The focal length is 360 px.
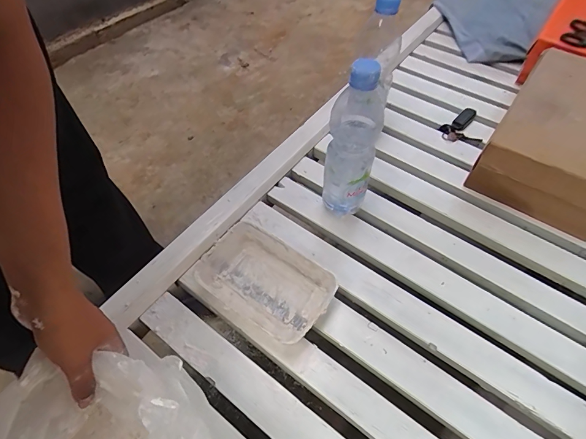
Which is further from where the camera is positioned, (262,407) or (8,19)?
(262,407)

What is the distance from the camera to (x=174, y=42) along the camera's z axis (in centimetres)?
166.3

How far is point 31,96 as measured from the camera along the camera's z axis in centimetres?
29.2

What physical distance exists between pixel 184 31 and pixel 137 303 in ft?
5.173

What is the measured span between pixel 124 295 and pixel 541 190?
23.89 inches

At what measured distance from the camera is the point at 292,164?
0.652 m

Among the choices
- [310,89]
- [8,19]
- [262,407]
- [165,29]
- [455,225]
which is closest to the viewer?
[8,19]

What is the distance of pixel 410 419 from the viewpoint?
409 mm

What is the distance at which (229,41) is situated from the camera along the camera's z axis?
165.0 centimetres

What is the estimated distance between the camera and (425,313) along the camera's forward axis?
1.575 ft

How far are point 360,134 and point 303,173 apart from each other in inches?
7.16

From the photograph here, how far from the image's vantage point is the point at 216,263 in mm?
509

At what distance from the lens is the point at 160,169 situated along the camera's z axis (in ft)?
3.858

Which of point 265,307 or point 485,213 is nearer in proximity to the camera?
point 265,307

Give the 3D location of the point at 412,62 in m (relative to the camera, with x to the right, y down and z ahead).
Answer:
(0.291, -0.384, 0.877)

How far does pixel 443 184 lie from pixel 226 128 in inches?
33.93

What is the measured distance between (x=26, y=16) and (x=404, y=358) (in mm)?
516

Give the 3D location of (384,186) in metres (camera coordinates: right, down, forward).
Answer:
(0.159, -0.057, 0.621)

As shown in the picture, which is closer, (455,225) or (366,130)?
(366,130)

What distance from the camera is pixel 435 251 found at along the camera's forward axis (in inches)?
21.46

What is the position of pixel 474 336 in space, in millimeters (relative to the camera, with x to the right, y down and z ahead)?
(238, 153, 470)

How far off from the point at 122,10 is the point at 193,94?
847 mm

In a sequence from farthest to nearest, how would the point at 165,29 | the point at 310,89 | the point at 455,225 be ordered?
the point at 165,29
the point at 310,89
the point at 455,225
